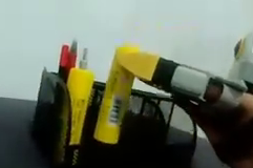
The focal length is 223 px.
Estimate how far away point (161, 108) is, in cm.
37.6
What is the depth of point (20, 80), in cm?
52.4
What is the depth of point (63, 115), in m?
0.236
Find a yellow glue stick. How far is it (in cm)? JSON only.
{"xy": [111, 105], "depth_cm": 24.4}
